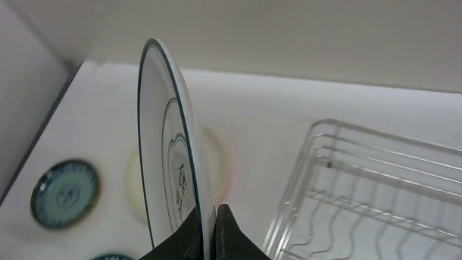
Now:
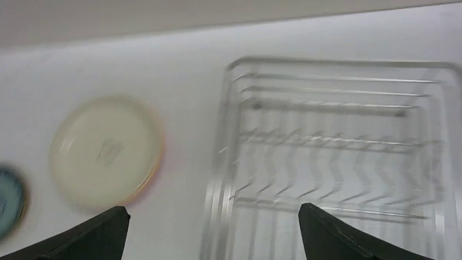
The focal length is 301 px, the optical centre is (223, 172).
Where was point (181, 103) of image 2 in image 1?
[256, 144]
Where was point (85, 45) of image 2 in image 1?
[183, 72]
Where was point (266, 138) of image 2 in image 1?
[333, 200]
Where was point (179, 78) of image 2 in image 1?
[260, 120]
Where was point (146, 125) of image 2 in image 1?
[219, 157]
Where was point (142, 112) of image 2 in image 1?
[217, 144]
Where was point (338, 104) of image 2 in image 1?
[417, 184]
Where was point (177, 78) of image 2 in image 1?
[258, 120]
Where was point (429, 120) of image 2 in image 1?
out of view
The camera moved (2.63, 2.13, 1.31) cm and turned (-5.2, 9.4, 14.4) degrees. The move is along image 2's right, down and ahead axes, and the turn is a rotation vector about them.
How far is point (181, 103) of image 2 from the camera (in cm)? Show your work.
In image 1: (256, 144)
Lens distortion: small
With the camera's turn undone = (256, 144) rotated by (5.2, -9.4, -14.4) degrees = (196, 115)
Disparity in x = 196 - 181 = 15 px
Pixels from centre = 196 - 223 = -27 px
Depth = (focal length * move right - pixels from centre * move ahead) / disparity = (301 * 2.63 - (-27) * 1.31) / 15 = (791.63 - (-35.37)) / 15 = 827 / 15 = 55.1 cm
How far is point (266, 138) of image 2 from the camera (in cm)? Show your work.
In image 1: (333, 200)
Lens distortion: small
With the camera's turn undone = (333, 200) rotated by (5.2, -9.4, -14.4) degrees = (280, 151)
Disparity in x = 280 - 266 = 14 px
Pixels from centre = 280 - 223 = 57 px
Depth = (focal length * move right - pixels from centre * move ahead) / disparity = (301 * 2.63 - 57 * 1.31) / 14 = (791.63 - 74.67) / 14 = 716.96 / 14 = 51.2 cm
